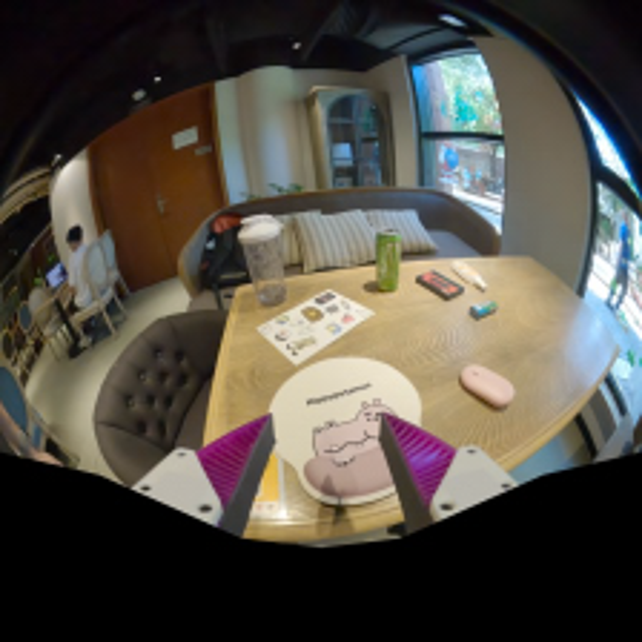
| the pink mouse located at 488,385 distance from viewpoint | 32.6 centimetres. |
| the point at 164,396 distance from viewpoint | 61.9 centimetres. |
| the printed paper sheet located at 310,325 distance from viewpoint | 53.0 centimetres. |
